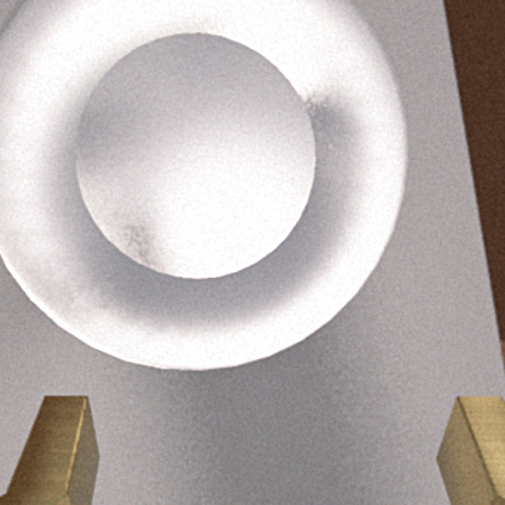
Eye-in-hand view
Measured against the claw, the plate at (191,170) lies left.
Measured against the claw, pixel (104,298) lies left.
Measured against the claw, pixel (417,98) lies right.
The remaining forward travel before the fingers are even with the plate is 205 millimeters.
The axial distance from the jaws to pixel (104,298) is 160 millimeters.
